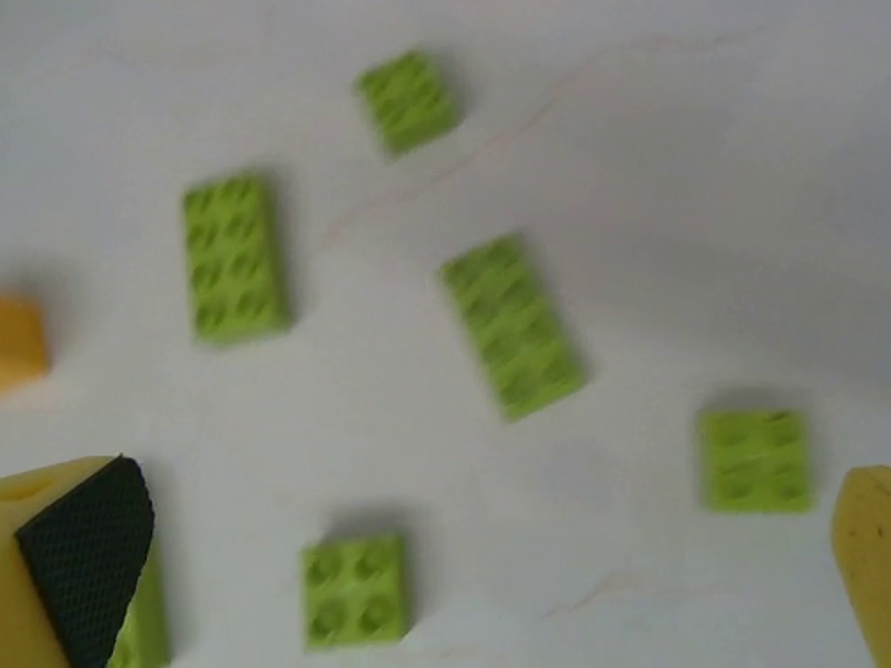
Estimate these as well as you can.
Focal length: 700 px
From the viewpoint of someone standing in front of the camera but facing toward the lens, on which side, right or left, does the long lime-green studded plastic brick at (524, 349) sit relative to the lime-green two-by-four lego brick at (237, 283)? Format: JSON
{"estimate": "left"}
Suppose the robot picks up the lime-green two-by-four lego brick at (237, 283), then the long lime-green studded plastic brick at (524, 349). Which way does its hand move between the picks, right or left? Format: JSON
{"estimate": "right"}
